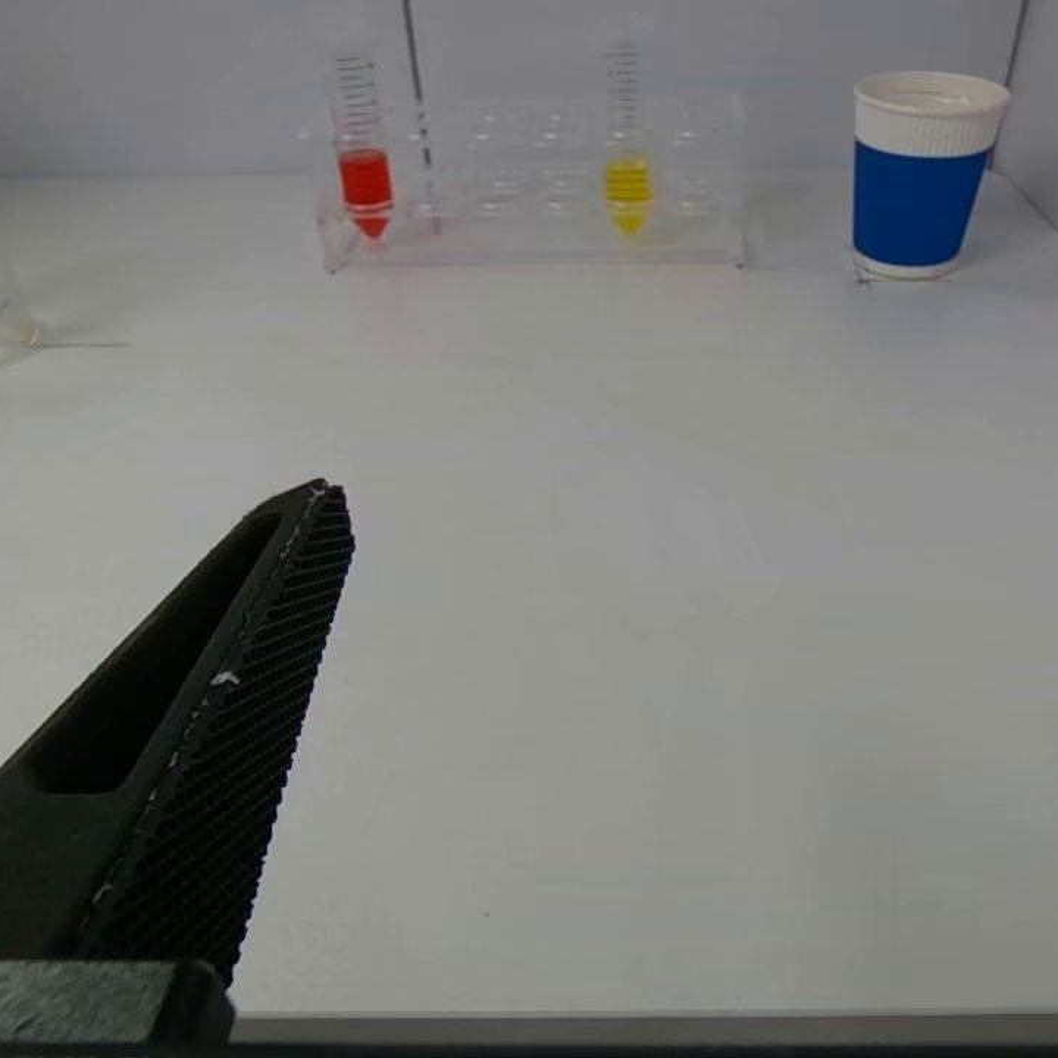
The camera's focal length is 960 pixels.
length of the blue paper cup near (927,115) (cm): 11.1
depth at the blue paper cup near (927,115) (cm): 45.5
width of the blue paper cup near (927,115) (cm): 6.2
